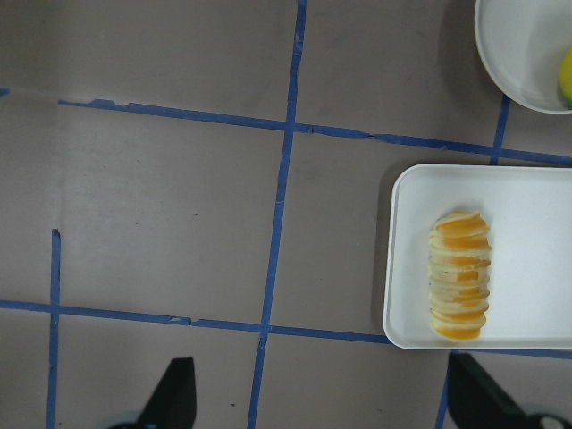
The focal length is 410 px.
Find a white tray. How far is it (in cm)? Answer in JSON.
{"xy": [525, 201], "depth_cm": 48.5}
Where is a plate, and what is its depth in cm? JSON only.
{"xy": [523, 36], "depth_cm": 45.0}
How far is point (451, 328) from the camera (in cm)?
46.7
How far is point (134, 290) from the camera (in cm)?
48.2
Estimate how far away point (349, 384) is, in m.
0.516
